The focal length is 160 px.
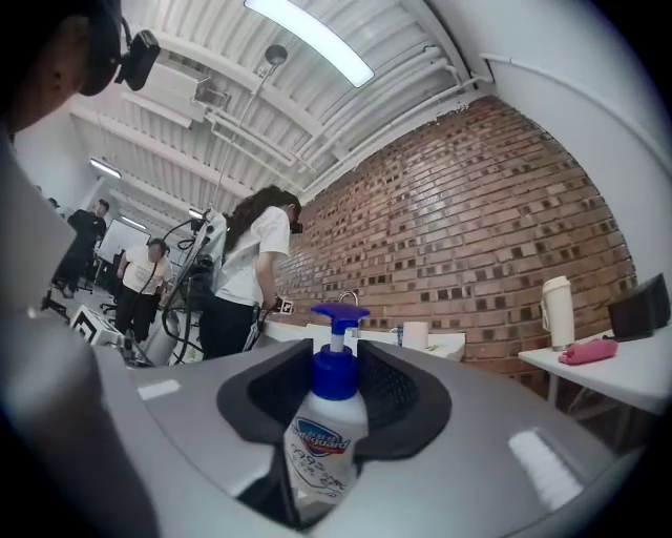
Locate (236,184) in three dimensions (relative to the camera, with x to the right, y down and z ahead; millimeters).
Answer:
(-1712, -1395, 2259)

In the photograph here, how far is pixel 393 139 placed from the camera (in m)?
1.199

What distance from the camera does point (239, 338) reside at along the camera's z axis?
1.512ft

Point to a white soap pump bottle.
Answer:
[331, 420]

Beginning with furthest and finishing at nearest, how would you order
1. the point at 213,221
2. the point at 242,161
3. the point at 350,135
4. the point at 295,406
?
1. the point at 242,161
2. the point at 350,135
3. the point at 213,221
4. the point at 295,406

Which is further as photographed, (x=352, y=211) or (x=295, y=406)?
(x=352, y=211)

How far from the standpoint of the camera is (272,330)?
21.65 inches

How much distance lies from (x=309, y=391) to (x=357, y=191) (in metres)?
1.442

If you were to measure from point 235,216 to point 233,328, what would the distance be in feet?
1.417

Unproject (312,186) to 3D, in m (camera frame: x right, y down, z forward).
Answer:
(-0.327, -1.043, 1.929)

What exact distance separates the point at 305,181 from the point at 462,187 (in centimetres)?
197.3

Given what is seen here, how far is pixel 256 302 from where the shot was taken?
0.525 meters

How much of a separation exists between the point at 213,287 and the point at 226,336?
0.177 meters

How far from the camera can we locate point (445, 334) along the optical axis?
0.525m

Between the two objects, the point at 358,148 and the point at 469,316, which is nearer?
the point at 469,316

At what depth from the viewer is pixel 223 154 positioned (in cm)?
177.9

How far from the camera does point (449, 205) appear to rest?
2.276ft

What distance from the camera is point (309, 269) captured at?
1.445 meters
